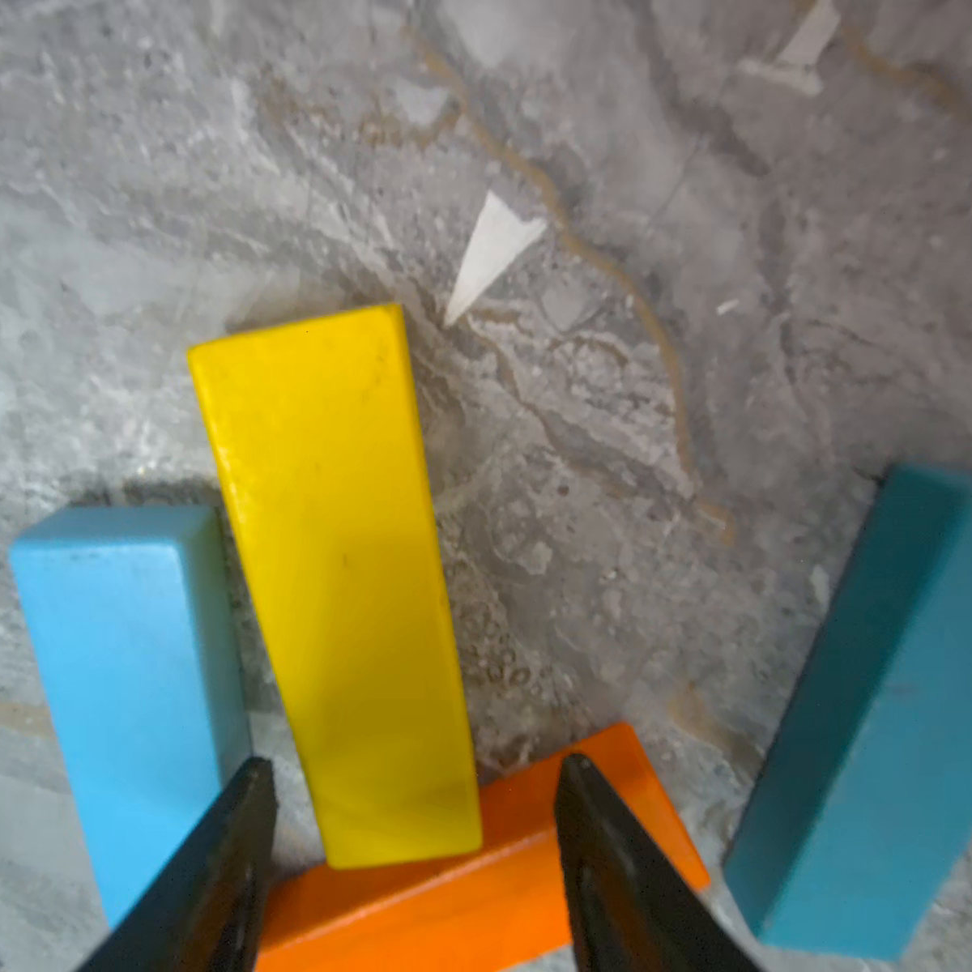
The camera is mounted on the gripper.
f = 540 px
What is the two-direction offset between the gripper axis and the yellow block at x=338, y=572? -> Left 13 mm and up 39 mm
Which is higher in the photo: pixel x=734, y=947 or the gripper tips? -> The gripper tips
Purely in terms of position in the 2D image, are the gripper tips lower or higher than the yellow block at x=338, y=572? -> Lower
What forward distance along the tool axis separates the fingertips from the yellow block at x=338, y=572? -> 5 mm
